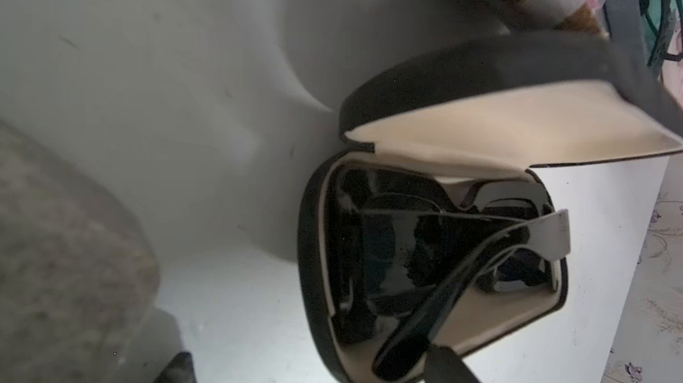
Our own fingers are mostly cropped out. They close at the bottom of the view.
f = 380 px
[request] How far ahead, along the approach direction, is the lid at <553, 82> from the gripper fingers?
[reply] 6 millimetres
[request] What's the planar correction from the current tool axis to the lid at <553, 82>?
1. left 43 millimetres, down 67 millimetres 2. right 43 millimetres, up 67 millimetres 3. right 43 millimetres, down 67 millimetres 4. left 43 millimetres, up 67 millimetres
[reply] 2. right 43 millimetres, up 67 millimetres
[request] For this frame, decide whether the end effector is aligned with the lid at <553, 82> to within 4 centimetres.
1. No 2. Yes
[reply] 1. No
